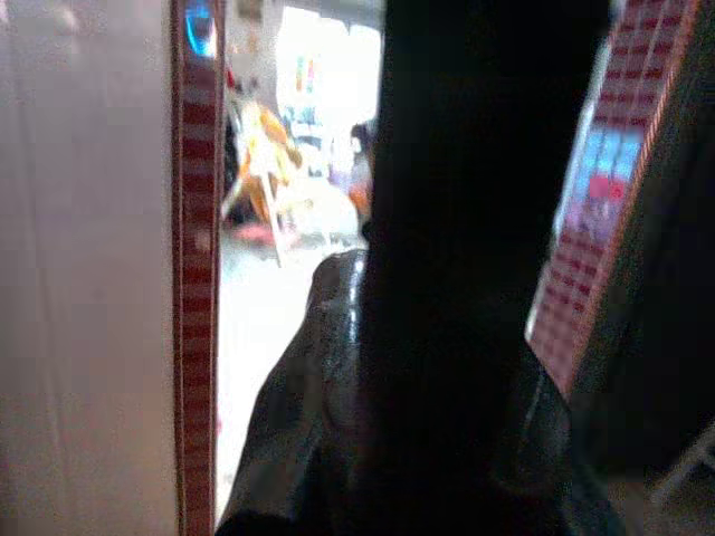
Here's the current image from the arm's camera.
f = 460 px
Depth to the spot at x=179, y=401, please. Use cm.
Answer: The camera is 82 centimeters from the spot at x=179, y=401.
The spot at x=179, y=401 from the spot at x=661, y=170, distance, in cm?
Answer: Close to 110 centimeters.
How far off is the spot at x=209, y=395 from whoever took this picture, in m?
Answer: Roughly 0.83 meters.
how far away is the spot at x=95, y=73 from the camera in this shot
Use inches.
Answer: Roughly 23 inches from the viewpoint.
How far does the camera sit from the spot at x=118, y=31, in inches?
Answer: Looks like 23 inches.
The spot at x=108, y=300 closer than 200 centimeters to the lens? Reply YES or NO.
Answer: YES
